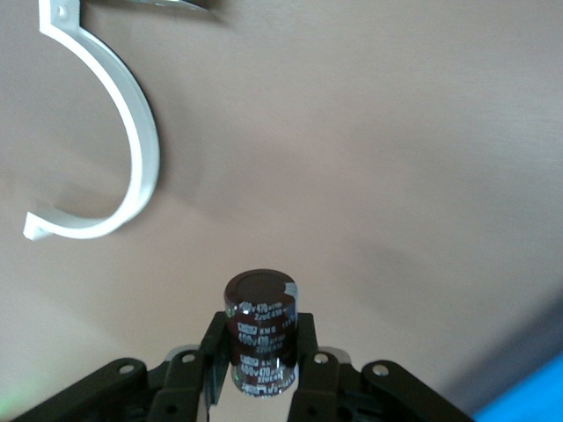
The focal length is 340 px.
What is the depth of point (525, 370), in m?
0.265
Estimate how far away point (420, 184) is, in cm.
22.6
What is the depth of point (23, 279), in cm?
35.6
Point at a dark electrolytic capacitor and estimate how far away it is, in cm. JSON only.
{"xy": [260, 296], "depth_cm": 13.6}
